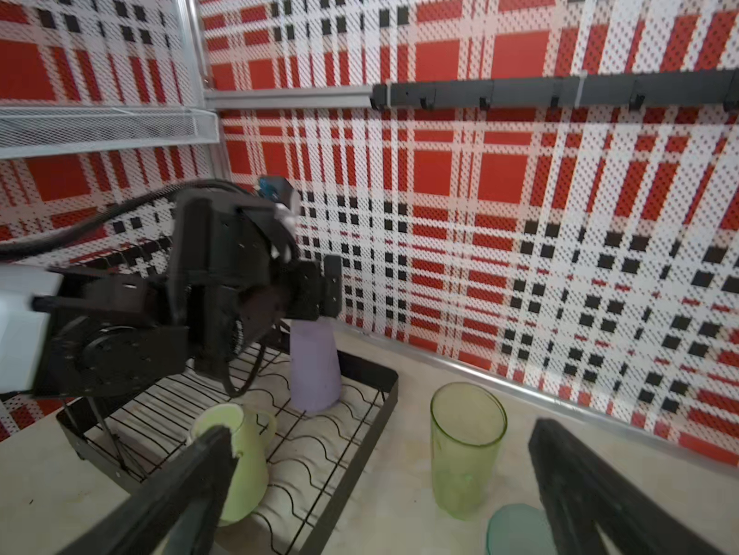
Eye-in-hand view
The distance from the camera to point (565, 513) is 3.2 inches.
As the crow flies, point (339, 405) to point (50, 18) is 28.8 inches.
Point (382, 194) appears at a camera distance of 23.6 inches.
